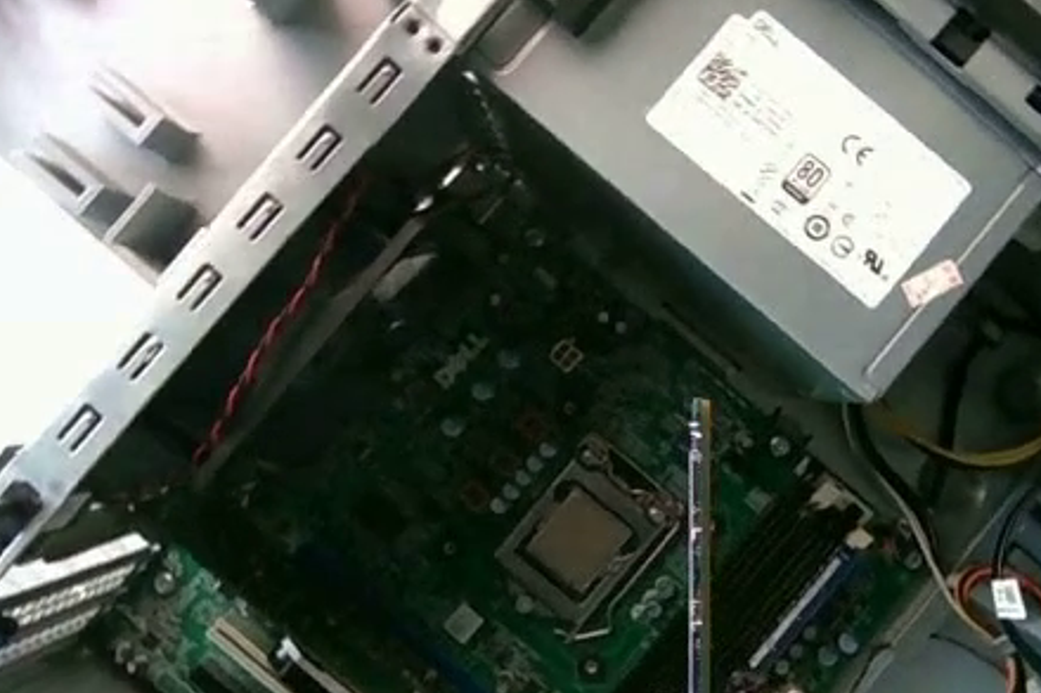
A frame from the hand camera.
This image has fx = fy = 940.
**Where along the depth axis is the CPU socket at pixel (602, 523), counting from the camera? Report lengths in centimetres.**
Roughly 37.6 cm from the viewpoint.

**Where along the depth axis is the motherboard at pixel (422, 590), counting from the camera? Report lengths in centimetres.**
Roughly 37.9 cm from the viewpoint.

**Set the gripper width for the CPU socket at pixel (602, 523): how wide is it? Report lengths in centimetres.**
I'd put it at 6.5 cm.

